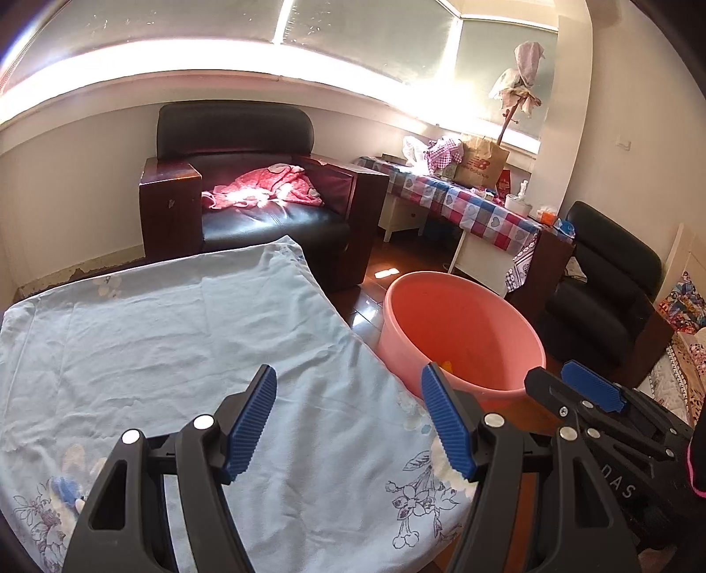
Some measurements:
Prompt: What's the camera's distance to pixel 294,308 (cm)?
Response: Estimated at 32.6cm.

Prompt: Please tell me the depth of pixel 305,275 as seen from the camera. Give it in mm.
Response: Estimated at 387mm.

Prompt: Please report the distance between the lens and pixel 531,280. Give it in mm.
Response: Depth: 1118mm.

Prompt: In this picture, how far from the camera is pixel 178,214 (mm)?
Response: Roughly 600mm.

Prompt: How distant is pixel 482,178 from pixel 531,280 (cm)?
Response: 78.9cm

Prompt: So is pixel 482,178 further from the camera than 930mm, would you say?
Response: yep

